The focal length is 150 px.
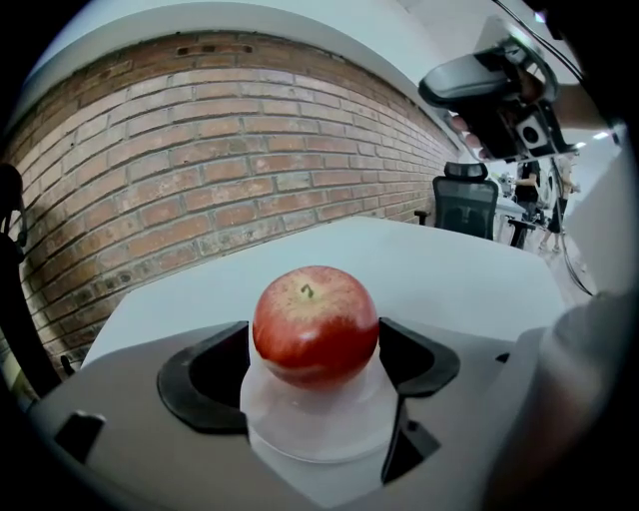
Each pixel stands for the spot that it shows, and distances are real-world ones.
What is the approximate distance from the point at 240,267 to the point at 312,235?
21.4 centimetres

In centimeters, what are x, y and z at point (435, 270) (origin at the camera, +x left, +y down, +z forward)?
(-18.0, 2.7, 19.8)

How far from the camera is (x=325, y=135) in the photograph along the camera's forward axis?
0.422m

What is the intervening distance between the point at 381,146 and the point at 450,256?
0.618 metres

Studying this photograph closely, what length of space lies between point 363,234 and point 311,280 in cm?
31.6

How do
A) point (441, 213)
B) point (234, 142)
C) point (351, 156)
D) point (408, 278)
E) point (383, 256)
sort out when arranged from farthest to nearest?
point (441, 213) → point (351, 156) → point (234, 142) → point (383, 256) → point (408, 278)

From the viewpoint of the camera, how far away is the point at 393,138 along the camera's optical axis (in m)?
0.615

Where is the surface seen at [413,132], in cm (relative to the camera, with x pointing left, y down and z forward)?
(-60.6, -78.1, 71.4)

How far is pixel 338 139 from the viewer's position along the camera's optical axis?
452 millimetres

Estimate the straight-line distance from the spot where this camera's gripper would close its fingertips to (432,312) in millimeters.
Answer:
121

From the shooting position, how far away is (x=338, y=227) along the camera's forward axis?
466 mm

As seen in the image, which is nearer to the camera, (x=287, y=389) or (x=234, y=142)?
(x=287, y=389)

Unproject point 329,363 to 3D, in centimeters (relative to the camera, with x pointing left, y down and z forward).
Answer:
(-0.6, 5.9, 7.0)

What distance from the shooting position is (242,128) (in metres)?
0.291

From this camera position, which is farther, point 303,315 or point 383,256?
point 383,256

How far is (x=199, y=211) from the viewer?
29.6 centimetres

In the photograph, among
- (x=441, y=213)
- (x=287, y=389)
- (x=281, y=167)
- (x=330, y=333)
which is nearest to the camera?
(x=330, y=333)

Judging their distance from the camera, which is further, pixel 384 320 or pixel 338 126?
pixel 338 126

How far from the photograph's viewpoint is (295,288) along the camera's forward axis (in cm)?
9.5

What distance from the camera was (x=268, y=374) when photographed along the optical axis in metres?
0.106

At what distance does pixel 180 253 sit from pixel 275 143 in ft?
1.234

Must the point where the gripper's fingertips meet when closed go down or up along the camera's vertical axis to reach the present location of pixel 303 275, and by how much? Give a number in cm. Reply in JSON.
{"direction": "up", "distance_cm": 3.8}

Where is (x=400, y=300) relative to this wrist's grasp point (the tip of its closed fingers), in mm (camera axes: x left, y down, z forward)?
(-90, 3, 53)

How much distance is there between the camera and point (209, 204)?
12.03 inches

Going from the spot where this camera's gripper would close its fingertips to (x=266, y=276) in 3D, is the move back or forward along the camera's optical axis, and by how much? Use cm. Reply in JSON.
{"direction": "forward", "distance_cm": 14.3}

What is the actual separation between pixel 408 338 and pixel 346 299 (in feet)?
0.139

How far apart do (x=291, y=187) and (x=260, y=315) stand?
40.3cm
